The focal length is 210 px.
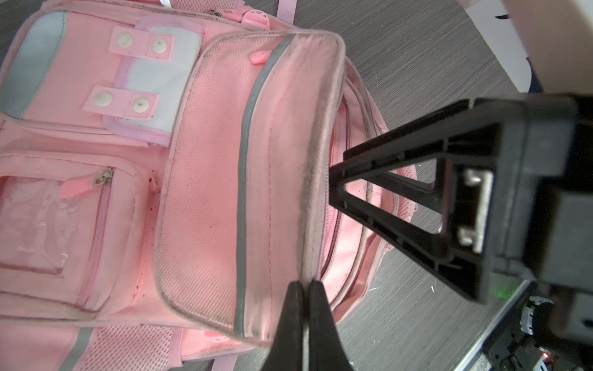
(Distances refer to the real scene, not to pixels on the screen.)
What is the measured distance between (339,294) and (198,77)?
20.8cm

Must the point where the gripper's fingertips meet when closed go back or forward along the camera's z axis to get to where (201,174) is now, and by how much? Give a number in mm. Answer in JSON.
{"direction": "forward", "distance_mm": 56}

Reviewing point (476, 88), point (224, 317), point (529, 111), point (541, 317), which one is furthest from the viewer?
point (476, 88)

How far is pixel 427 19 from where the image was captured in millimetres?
373

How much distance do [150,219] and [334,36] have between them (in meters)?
0.176

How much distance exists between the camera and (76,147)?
162 mm

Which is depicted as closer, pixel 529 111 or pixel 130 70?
pixel 529 111

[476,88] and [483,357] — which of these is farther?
[476,88]

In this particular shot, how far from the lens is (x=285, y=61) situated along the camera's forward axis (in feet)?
0.462

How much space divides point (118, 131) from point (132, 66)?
54mm

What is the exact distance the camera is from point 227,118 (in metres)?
0.159

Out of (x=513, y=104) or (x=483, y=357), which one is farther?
(x=483, y=357)

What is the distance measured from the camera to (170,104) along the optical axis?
0.545ft

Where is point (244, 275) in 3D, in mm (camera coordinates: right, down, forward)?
(-30, 47, 107)

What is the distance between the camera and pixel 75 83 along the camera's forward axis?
170 millimetres

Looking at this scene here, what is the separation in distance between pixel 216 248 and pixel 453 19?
52.7cm

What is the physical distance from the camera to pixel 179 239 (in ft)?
0.450

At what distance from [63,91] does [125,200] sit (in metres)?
0.107

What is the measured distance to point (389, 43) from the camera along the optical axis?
350 millimetres

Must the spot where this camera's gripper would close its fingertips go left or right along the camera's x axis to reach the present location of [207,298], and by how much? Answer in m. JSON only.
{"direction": "left", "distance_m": 0.055}

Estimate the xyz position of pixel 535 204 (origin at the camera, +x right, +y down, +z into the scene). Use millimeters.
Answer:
(69, 7, 61)

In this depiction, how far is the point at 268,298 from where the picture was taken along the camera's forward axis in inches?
3.85

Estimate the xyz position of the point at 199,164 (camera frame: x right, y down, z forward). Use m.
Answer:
(-0.076, -0.009, 0.152)

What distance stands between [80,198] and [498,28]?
26.09 inches

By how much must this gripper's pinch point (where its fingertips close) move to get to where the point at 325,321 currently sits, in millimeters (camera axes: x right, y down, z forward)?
(8, -6, -25)

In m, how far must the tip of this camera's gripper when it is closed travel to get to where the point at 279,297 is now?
0.010

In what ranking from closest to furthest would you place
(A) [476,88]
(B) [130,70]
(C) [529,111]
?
(C) [529,111] < (B) [130,70] < (A) [476,88]
